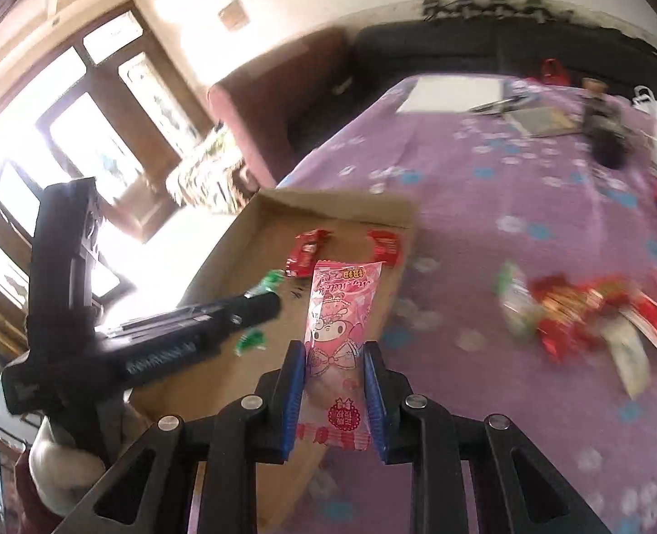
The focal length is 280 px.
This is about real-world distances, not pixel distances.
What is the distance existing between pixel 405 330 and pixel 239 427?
165 millimetres

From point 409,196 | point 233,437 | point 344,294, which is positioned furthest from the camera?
point 409,196

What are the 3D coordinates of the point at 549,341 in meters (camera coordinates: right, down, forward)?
(0.150, 0.049, 0.141)

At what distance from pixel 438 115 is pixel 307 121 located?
1033 millimetres

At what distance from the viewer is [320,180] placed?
0.371m

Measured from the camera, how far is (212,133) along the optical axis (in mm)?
2403

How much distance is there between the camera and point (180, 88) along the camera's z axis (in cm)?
236.0

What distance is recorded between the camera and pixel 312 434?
0.104 meters

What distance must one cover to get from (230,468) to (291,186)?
1.226 feet

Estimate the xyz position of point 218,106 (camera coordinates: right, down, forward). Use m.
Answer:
(-0.514, -0.758, 1.084)

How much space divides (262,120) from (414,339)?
4.270ft

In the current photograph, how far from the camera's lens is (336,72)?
1360mm

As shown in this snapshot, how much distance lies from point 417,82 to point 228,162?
4.823 ft

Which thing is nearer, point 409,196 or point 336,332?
point 336,332

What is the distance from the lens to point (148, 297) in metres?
1.884

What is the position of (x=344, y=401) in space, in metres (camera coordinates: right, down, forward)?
(0.007, 0.056, 0.107)

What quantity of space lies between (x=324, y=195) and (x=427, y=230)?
0.363ft

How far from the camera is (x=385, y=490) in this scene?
13.7 centimetres

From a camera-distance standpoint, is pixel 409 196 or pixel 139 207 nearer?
pixel 409 196

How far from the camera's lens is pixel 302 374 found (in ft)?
0.328

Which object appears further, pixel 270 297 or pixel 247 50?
pixel 247 50

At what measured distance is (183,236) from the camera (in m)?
2.185

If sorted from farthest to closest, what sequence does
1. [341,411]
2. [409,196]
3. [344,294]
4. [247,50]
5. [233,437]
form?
[247,50] → [409,196] → [344,294] → [341,411] → [233,437]
